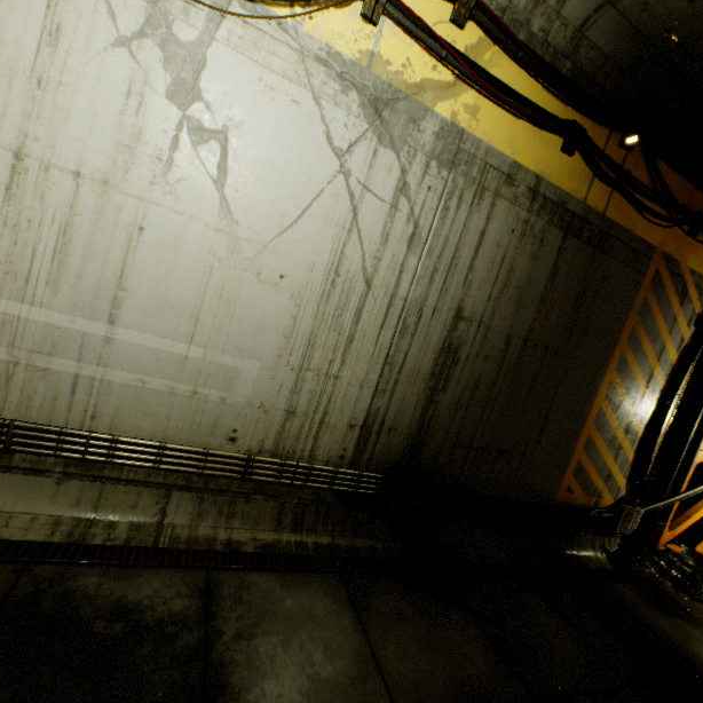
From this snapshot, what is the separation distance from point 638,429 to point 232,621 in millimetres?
7140

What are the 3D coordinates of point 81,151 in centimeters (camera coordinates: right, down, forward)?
(-238, -177, 318)

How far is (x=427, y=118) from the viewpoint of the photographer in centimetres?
414

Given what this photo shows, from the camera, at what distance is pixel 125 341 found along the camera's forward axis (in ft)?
11.9

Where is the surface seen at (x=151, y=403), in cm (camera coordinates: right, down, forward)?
(-209, 54, 383)

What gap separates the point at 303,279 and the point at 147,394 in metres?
2.04

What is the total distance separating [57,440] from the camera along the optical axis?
358cm

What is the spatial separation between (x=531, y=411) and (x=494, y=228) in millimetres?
2844

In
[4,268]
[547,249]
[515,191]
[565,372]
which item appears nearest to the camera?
[4,268]

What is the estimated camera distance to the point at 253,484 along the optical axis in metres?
4.41

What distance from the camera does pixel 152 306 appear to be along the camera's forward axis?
11.9 feet

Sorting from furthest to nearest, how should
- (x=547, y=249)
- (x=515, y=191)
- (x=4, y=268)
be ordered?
1. (x=547, y=249)
2. (x=515, y=191)
3. (x=4, y=268)

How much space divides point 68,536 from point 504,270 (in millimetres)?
5764

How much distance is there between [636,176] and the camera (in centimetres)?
537

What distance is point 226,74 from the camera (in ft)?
11.2

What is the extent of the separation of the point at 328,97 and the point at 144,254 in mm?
2450

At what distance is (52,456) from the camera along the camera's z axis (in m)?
3.59

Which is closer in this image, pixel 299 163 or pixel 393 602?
pixel 299 163

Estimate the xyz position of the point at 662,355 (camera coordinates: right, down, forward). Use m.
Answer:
(5.42, 0.06, 6.44)

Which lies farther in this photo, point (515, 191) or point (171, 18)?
point (515, 191)

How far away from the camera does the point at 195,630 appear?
10.1 feet

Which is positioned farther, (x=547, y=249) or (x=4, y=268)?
(x=547, y=249)

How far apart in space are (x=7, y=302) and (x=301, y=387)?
2853 mm
